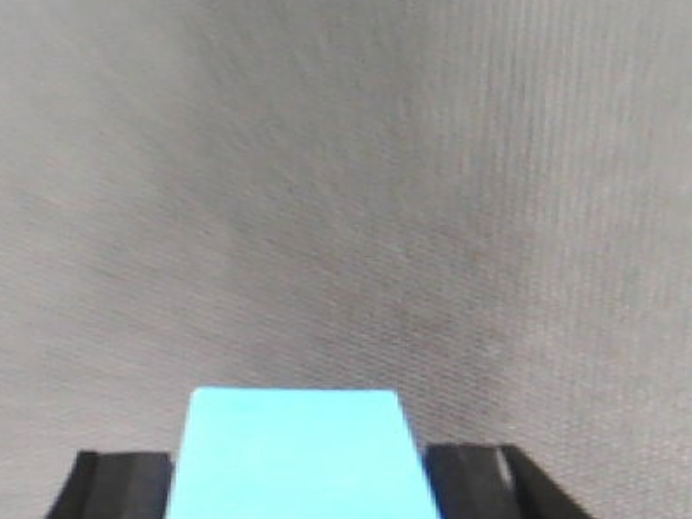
Prompt: Depth to the belt near (258, 152), please. I need it in mm. Leave out the unit.
Response: 193

Prompt: What's the z-distance of point (405, 390) from the camera? I need it in mm. Leave out the unit.
Response: 202

Prompt: Can you tell how far point (553, 26) is from the camera? I need it in mm. Leave out the unit.
Response: 192

